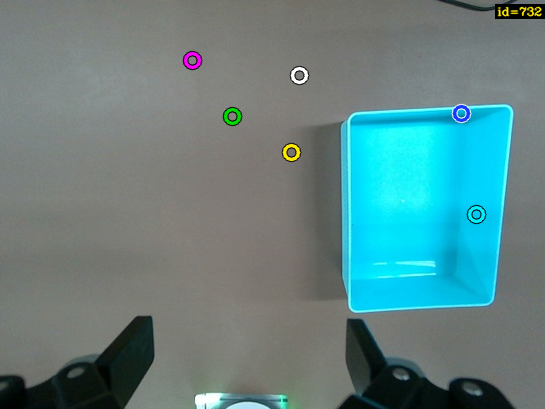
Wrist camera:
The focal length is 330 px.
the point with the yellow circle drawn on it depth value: 58.5 cm
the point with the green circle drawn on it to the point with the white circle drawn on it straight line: 13.2 cm
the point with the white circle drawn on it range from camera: 55.6 cm
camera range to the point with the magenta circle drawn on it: 55.1 cm
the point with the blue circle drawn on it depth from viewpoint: 53.4 cm
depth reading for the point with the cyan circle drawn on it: 56.9 cm
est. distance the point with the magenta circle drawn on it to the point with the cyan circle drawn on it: 55.3 cm
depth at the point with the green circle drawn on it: 57.1 cm
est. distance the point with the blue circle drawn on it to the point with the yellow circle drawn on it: 28.6 cm
